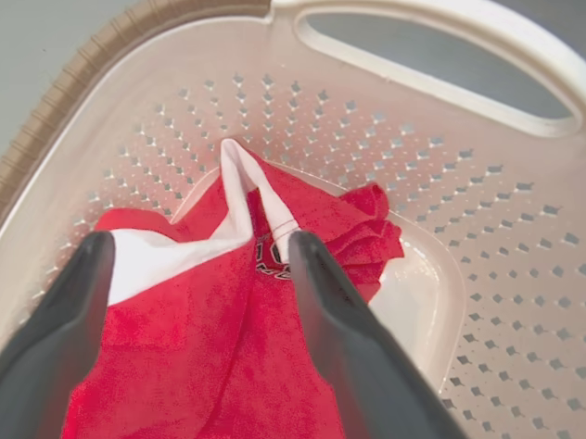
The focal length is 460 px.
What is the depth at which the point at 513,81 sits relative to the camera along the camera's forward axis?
31.5 centimetres

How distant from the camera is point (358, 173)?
24.4 centimetres

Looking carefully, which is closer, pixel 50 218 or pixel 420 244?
pixel 50 218

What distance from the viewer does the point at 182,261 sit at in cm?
19.6

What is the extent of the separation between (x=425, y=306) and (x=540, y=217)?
0.293ft

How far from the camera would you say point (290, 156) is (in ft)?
0.839

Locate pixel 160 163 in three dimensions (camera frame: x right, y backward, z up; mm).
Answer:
(-69, -230, 30)

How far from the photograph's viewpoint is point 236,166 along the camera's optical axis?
230 mm

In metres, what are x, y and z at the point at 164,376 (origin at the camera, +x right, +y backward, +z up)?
(-0.057, -0.196, -0.070)

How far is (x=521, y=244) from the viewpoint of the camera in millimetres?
200

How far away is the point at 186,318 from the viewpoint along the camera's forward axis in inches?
7.87

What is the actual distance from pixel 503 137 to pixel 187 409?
17.1cm

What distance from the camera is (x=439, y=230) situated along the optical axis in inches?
9.54

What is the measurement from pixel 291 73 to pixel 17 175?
11.8 centimetres

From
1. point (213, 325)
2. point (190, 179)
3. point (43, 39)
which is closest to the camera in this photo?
point (213, 325)

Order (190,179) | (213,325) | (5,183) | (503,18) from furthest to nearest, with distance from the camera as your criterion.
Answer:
1. (190,179)
2. (213,325)
3. (5,183)
4. (503,18)

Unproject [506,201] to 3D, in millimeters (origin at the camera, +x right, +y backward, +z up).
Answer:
(84, -197, 7)

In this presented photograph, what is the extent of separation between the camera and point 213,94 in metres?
0.209

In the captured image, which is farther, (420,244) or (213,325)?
(420,244)

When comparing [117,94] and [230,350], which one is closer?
[117,94]

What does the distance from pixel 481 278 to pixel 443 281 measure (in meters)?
0.028

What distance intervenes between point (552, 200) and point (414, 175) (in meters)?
0.058

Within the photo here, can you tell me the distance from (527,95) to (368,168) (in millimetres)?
148
